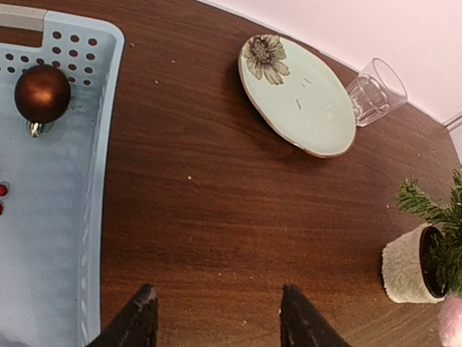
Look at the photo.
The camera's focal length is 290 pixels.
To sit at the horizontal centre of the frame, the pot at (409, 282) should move left.
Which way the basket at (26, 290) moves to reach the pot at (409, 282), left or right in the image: right.
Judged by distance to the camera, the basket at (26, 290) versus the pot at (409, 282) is closer.
